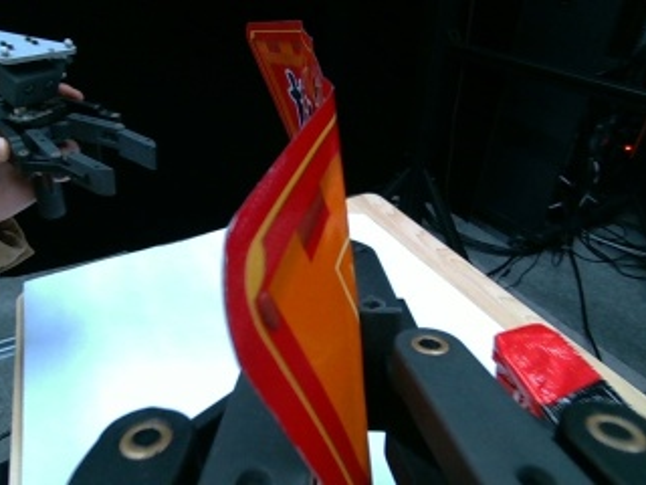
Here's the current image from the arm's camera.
1. Find the depth of point column 469, row 25. I need it in m. Reply in plain English.
Roughly 1.40 meters from the viewpoint.
2. How distant is point column 424, row 209 from point column 182, row 306 in m? Reply in plain English.
Around 1.39 meters, point to point.
3. which is nearer, point column 182, row 306 or point column 513, row 227
Reply in plain English.
Going with point column 182, row 306.
4. How far away from the viewer does point column 55, row 237 sit in m? Reply in plain English.
Its depth is about 1.31 meters.
5. Find the depth of point column 317, row 433. I need it in m. Reply in plain English.
Point column 317, row 433 sits about 0.05 meters away.
6. How far do you reckon point column 317, row 433 is from point column 511, row 182 in m? Reply in plain English.
Straight line: 1.76 meters.
7. please estimate depth for point column 511, row 182
I need it in m. Reply in plain English.
Roughly 1.65 meters from the viewpoint.
8. Please report the distance between the lens and point column 424, row 209. I need it in m. Reply in plain English.
The camera is 1.78 meters from point column 424, row 209.
